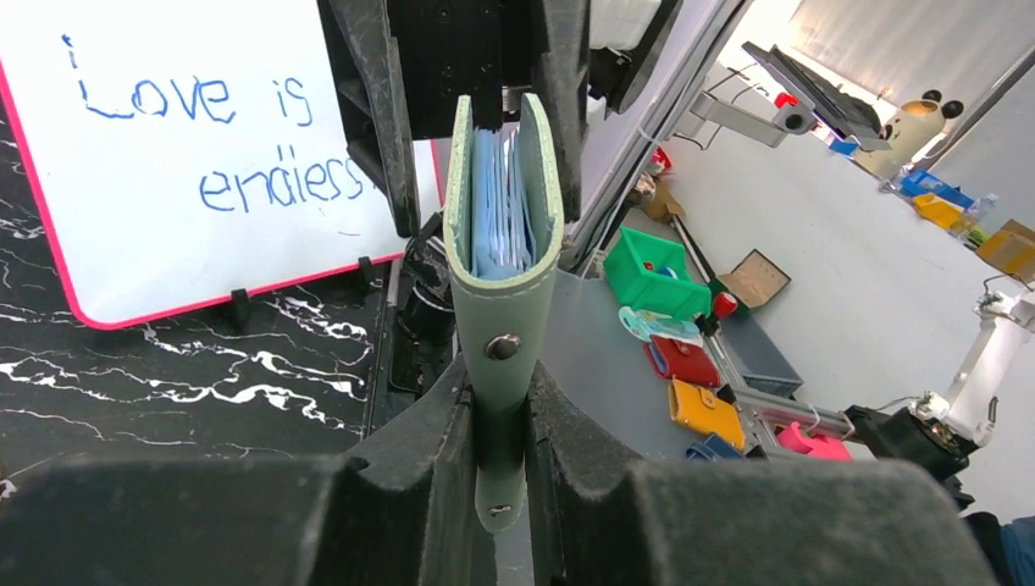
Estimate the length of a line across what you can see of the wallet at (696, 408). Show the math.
True size ≈ 11.1 cm
Endpoints: (669, 396), (740, 427)
Size in the image = √((740 - 669)² + (427 - 396)²) = 77 px
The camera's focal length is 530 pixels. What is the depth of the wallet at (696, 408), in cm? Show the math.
Depth = focal length × true size / size in the image = 530 × 11.1 / 77 = 76.4 cm
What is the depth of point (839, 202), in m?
2.510
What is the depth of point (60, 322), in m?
0.439
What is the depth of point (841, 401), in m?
2.239
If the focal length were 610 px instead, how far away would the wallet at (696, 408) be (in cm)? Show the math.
Depth = focal length × true size / size in the image = 610 × 11.1 / 77 = 87.9 cm
